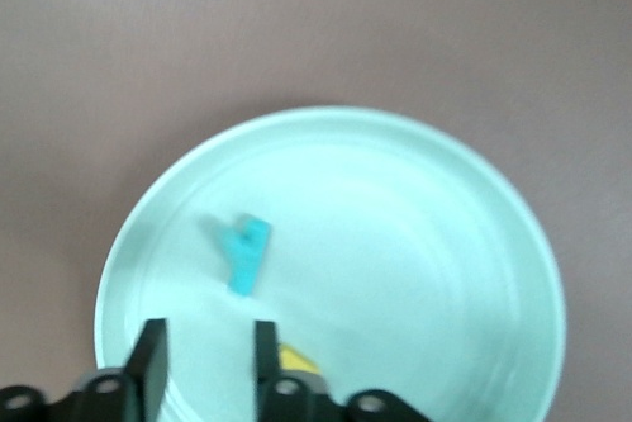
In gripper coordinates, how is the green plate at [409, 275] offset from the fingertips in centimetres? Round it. 9 centimeters to the right, 1 centimeter up and 6 centimeters forward to reach the green plate.
